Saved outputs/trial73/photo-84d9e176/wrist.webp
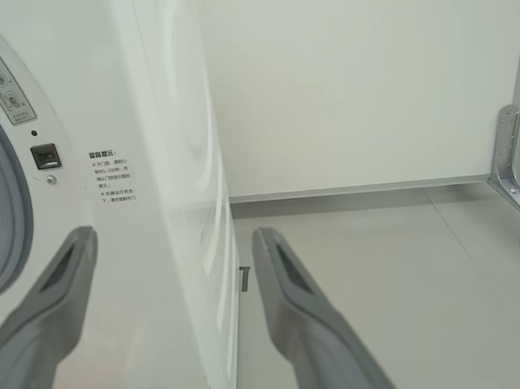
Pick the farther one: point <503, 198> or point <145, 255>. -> Point <503, 198> is the farther one.
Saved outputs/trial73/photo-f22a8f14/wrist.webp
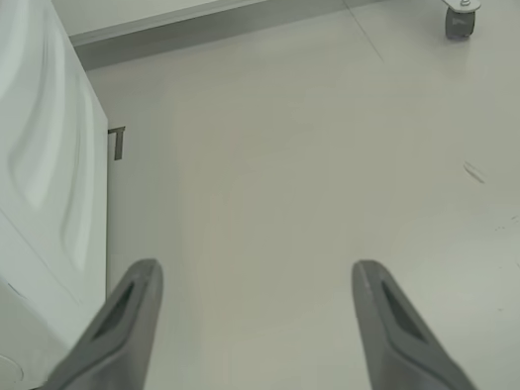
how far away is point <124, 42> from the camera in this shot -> Close to 89.6 cm.
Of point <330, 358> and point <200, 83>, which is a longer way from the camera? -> Point <200, 83> is further.
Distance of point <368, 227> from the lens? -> Roughly 52.8 cm from the viewpoint.
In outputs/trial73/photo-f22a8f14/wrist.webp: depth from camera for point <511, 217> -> The depth is 51.2 cm.
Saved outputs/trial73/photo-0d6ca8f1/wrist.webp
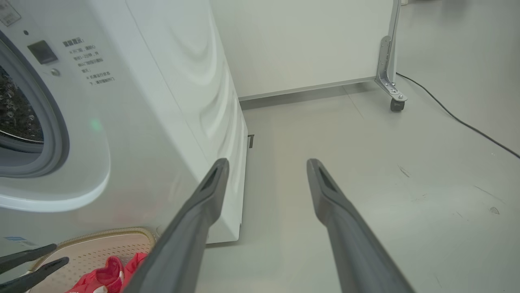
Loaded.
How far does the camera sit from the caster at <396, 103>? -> It's roughly 66.7 cm from the lens.
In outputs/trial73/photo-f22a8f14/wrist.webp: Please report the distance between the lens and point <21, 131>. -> Roughly 37.9 cm.
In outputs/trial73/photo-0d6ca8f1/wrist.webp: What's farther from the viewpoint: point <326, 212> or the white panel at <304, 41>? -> The white panel at <304, 41> is the farther one.
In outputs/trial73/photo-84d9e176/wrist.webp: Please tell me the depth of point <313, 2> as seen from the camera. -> It's roughly 75.6 cm from the lens.
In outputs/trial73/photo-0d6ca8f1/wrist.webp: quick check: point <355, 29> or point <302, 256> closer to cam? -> The nearer one is point <302, 256>.
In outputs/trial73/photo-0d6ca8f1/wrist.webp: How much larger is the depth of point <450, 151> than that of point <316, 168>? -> Something like 42.0 cm.
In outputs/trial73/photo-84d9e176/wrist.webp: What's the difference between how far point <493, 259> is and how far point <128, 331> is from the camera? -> By about 45.8 cm.
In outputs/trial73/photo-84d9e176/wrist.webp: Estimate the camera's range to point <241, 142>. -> Roughly 89.0 cm.
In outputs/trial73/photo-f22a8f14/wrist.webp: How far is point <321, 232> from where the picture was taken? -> It's 53.0 cm away.
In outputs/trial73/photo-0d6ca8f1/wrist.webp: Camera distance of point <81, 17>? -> Looks like 15.3 cm.
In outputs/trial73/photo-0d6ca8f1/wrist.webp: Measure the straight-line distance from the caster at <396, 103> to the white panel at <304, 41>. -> My estimate is 37.7 cm.
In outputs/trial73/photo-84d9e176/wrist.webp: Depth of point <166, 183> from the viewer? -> It's about 30.0 cm away.
